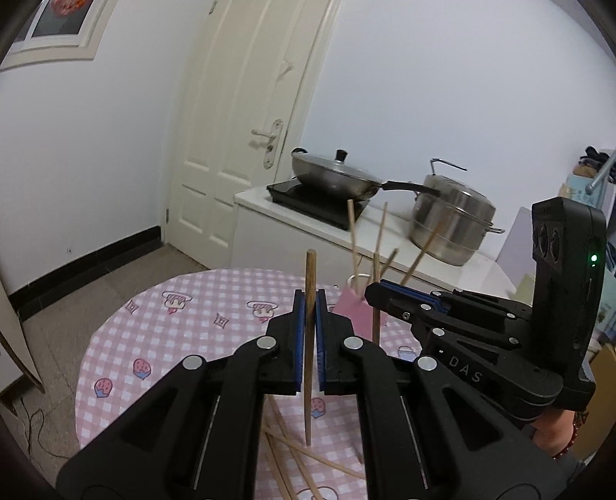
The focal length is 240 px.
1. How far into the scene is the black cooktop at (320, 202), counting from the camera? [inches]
About 27.2 in.
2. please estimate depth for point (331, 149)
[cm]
100.5 cm.
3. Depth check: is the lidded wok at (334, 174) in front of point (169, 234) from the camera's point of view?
Yes
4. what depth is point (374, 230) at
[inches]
I'd estimate 28.7 in.
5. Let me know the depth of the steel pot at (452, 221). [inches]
Roughly 23.7 in from the viewpoint.
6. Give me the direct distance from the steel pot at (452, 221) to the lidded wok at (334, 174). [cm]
Around 37.4 cm, point to point.
